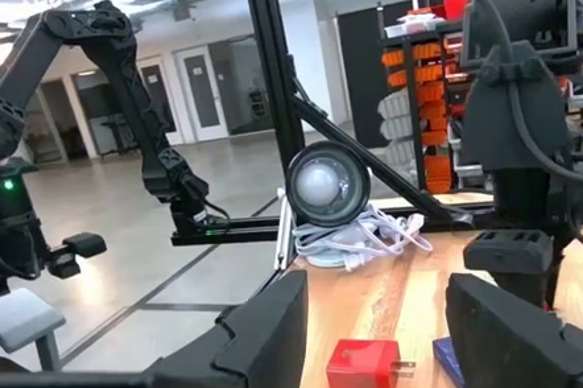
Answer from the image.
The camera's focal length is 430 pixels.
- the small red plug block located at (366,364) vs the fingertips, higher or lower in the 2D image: lower
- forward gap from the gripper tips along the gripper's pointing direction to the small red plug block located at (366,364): 7.7 inches
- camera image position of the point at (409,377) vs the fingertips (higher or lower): lower
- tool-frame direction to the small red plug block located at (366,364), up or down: down
